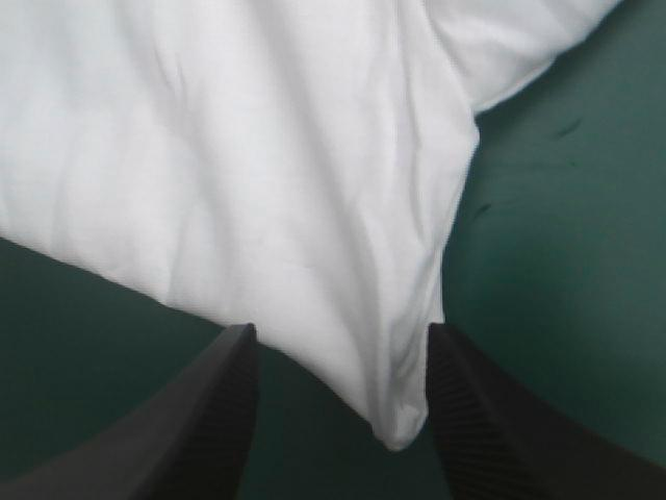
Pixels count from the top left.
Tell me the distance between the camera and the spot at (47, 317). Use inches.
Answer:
Approximately 8.1 inches.
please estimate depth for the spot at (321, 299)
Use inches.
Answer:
Approximately 6.5 inches.
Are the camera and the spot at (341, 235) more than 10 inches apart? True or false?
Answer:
False.
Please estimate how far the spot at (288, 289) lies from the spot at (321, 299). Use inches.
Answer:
Approximately 0.4 inches.
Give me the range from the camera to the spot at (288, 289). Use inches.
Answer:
Approximately 6.6 inches.
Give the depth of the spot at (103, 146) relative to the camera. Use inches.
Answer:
Approximately 7.9 inches.
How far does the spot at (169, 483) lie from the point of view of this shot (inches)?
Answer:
Approximately 2.5 inches.
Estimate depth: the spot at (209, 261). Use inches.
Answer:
Approximately 7.1 inches.
